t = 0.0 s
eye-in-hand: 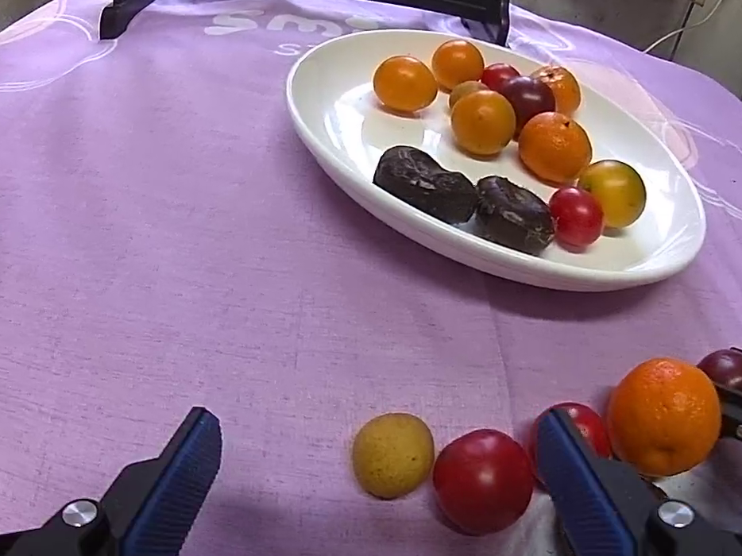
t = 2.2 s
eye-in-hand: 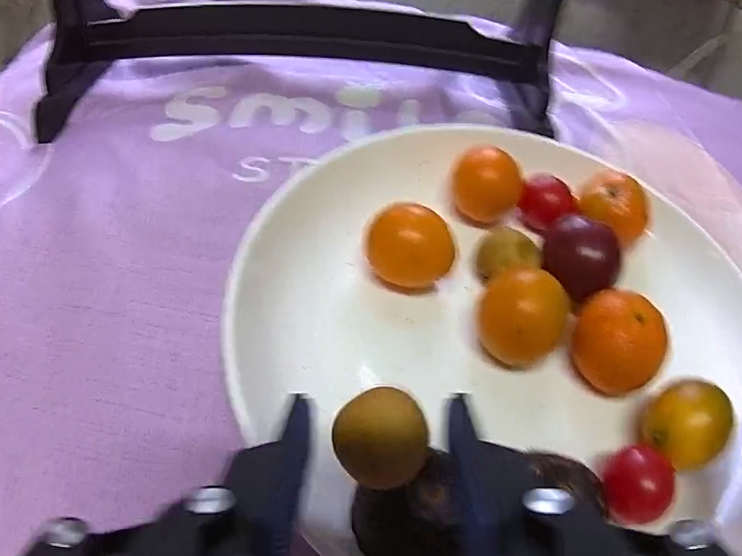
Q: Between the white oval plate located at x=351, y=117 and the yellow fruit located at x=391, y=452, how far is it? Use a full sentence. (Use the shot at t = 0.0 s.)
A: Taking depth into account, the yellow fruit located at x=391, y=452 and the white oval plate located at x=351, y=117 are 20 cm apart.
